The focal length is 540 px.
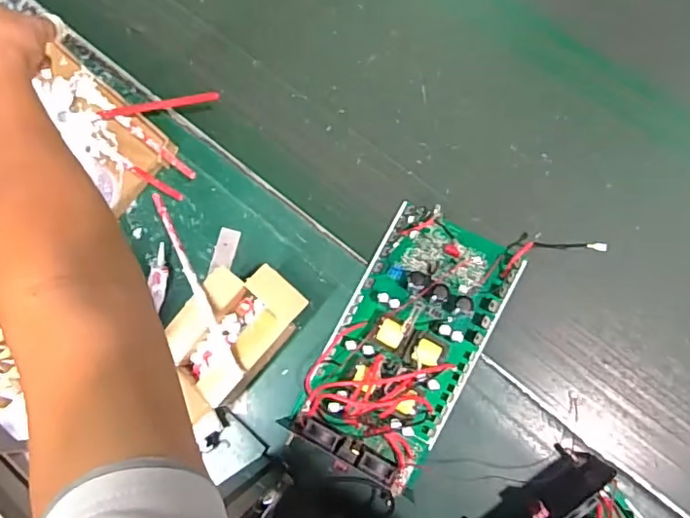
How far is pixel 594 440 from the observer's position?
694 mm

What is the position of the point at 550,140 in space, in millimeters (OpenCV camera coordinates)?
(279, -160, 771)

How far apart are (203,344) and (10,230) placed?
448mm

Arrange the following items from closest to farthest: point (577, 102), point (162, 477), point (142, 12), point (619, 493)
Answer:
point (162, 477), point (619, 493), point (577, 102), point (142, 12)

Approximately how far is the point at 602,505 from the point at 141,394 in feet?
1.95

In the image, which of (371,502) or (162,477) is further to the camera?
(371,502)

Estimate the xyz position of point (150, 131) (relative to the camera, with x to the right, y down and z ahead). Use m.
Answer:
(-0.284, -0.184, 0.786)

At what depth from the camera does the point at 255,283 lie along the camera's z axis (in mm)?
713

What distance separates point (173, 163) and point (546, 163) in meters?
0.52

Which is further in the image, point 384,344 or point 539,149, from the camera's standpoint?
point 539,149

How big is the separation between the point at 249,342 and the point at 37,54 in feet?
1.30

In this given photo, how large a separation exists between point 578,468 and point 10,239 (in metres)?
0.65

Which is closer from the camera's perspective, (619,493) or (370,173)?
(619,493)

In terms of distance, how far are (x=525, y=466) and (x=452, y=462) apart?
0.09 meters

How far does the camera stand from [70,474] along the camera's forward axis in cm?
24.0

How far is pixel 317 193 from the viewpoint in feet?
2.60

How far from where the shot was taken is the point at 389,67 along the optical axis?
81.3 cm

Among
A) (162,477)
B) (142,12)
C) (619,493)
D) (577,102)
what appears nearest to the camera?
(162,477)

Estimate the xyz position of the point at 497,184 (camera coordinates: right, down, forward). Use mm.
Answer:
(209, -101, 771)

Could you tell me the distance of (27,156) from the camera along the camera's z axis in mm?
341

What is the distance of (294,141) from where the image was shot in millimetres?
814

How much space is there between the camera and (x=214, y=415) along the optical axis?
703mm

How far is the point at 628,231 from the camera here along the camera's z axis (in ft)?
2.41
